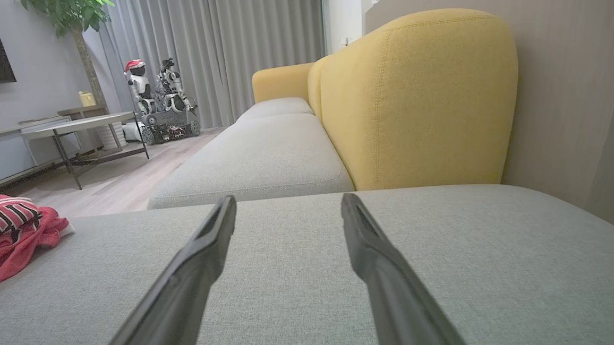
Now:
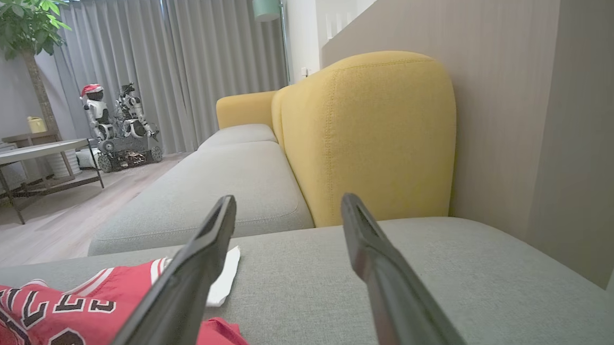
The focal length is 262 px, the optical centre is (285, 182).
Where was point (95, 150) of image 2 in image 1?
[140, 123]
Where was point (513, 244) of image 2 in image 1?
[573, 210]
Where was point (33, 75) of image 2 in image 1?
[82, 51]
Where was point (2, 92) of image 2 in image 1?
[55, 68]
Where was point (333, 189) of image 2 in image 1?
[379, 155]
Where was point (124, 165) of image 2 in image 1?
[166, 138]
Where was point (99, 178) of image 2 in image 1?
[144, 149]
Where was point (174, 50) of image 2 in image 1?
[211, 23]
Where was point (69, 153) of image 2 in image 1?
[116, 126]
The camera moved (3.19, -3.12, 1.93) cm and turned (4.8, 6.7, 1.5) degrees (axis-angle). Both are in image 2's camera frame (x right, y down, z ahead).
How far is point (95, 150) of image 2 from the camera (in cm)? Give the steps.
Match in image 1: (140, 123)
Lens distortion: small
Without the rotation = (140, 123) rotated by (-4.8, -6.7, -1.5) degrees = (98, 147)
Parallax in x = 98 − 95 = 3 px, too small to triangulate
Depth by eye ≈ 301.3 cm
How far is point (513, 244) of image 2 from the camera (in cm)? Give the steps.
Match in image 1: (573, 210)
Lens distortion: too large to triangulate
Depth by eye ≈ 38.5 cm
